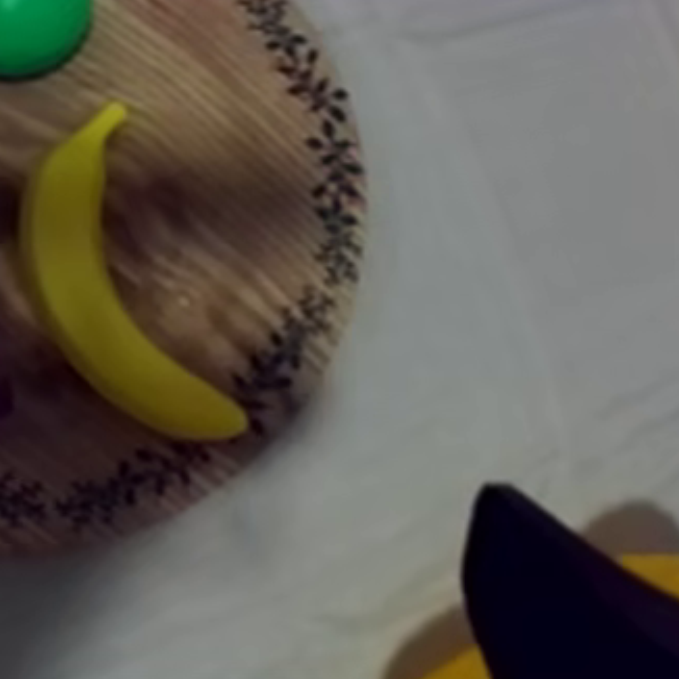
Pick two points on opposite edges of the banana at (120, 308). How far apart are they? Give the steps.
Real span ~ 12.5 cm
Edges: (56, 145), (170, 436)
Span in pixels = sqrt((170 - 56)**2 + (436 - 145)**2) = 313 px
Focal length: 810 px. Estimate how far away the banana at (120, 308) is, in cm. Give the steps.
Distance from the camera = focal length * real span / span in pixels = 810 * 12.5 / 313 = 32.3 cm
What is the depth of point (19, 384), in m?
0.330
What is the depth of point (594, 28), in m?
0.399
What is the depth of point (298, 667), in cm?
36.5
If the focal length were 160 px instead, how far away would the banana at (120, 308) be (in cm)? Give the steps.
Distance from the camera = focal length * real span / span in pixels = 160 * 12.5 / 313 = 6.4 cm
